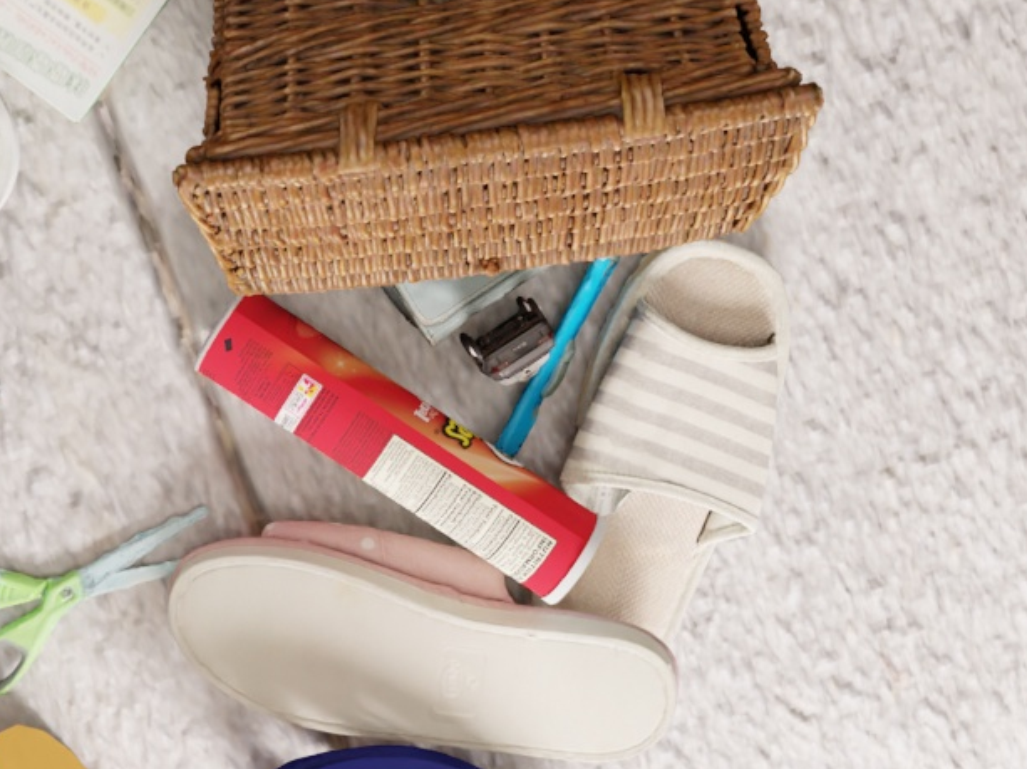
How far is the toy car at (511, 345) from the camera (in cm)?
76.2
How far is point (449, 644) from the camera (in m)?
0.789
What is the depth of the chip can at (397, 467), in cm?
76.8
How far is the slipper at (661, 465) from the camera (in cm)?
81.9
